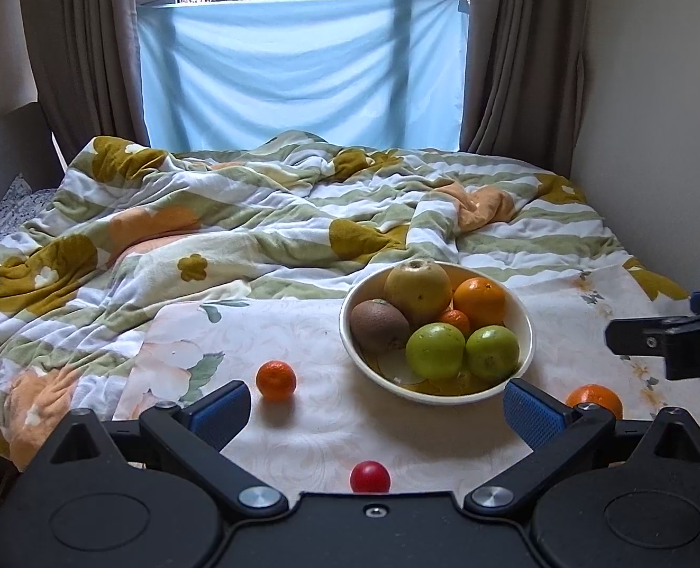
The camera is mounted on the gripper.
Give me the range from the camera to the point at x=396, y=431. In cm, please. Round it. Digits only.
33
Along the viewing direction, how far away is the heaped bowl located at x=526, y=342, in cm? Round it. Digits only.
36
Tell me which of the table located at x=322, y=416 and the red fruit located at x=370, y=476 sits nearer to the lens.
red fruit
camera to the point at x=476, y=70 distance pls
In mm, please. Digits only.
1248
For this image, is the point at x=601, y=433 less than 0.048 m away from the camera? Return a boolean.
false
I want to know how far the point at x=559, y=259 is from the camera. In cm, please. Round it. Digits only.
82
